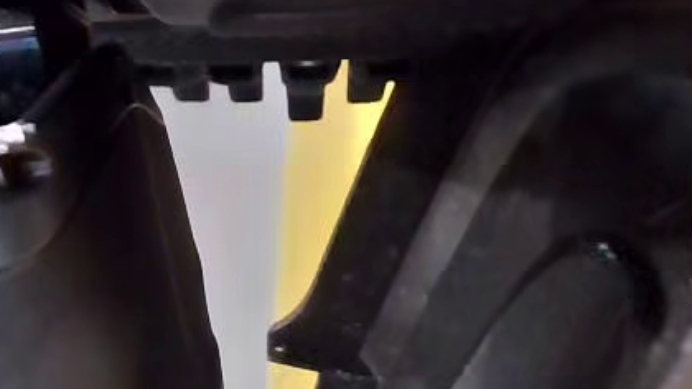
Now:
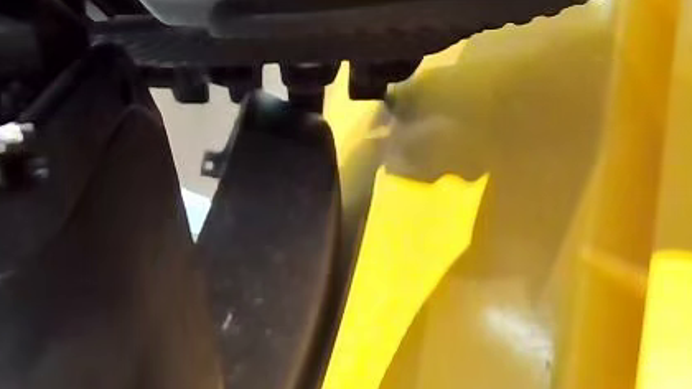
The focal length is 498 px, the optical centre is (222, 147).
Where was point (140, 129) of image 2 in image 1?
on the gripper
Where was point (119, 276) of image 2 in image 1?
on the gripper
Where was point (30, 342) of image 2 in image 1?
on the gripper
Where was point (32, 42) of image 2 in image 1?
on the gripper
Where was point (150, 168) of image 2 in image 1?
on the gripper
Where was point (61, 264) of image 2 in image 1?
on the gripper
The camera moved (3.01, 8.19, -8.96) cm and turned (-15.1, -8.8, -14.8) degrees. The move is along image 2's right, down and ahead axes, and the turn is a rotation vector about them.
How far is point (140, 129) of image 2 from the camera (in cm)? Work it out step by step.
In image 1: it moves with the camera, so can't triangulate
Depth by eye ≈ 7.0 cm
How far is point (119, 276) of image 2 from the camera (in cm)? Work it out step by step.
In image 1: it moves with the camera, so can't triangulate
Depth by eye ≈ 6.1 cm
